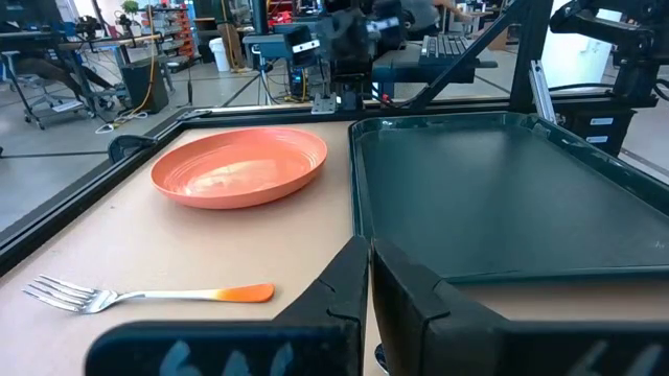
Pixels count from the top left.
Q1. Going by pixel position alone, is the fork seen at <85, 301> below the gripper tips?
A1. Yes.

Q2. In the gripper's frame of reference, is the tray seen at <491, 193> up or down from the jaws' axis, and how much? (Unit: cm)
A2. The gripper's vertical error to the tray seen at <491, 193>, expressed in its own frame, is 9.1 cm down.

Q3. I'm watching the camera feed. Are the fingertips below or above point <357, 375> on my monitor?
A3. In the photo, the fingertips are above point <357, 375>.

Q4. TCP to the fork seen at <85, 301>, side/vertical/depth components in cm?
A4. It needs 23.8 cm to the left, 14.2 cm down and 15.2 cm forward.

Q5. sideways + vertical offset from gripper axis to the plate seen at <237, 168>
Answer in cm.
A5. To line the gripper up with the plate seen at <237, 168> in its own frame, it should move 16.1 cm to the left and 8.8 cm down.

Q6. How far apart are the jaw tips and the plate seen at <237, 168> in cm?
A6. 43.3 cm in a straight line.

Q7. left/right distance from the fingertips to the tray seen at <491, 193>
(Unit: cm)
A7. From here, 18.0 cm to the right.

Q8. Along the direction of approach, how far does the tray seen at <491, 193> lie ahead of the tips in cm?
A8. 29.6 cm along the approach axis.

